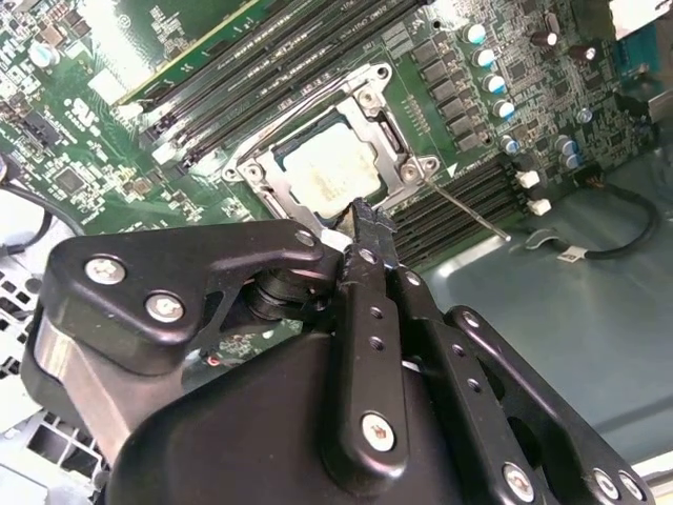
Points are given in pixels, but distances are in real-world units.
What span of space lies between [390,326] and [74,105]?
199 millimetres

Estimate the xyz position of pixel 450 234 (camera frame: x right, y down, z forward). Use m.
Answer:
(0.070, -0.010, 0.252)

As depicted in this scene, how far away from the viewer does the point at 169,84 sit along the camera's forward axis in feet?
0.613

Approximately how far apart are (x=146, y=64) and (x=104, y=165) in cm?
5.9

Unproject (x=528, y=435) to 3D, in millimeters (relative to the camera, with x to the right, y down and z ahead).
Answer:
(45, 43, 96)

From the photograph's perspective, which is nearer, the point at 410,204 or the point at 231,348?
the point at 410,204

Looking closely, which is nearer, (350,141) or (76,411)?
(76,411)

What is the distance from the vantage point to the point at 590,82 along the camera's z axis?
211 mm

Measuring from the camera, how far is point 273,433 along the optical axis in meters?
0.062

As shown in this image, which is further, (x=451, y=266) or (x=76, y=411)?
(x=451, y=266)

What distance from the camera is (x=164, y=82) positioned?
0.586ft

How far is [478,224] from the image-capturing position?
25.0 cm

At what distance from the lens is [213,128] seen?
0.690ft

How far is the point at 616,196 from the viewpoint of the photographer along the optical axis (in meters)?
0.219

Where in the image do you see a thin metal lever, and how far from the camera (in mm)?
(468, 208), 240 mm

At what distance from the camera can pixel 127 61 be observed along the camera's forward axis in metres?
0.193

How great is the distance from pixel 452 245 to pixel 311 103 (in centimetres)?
12.0
